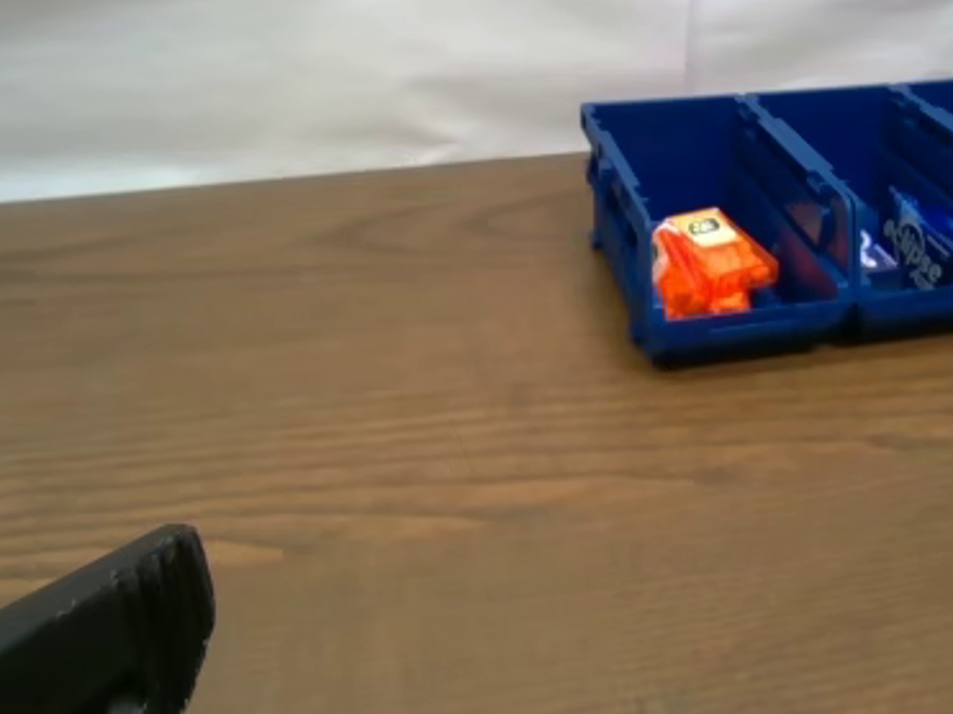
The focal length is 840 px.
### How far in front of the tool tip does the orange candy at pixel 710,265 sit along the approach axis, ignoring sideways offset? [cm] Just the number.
30.1

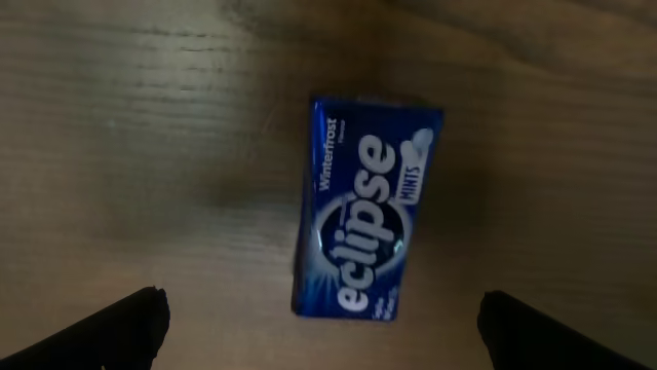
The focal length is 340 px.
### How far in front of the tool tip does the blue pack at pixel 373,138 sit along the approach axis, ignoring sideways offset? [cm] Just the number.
1.7

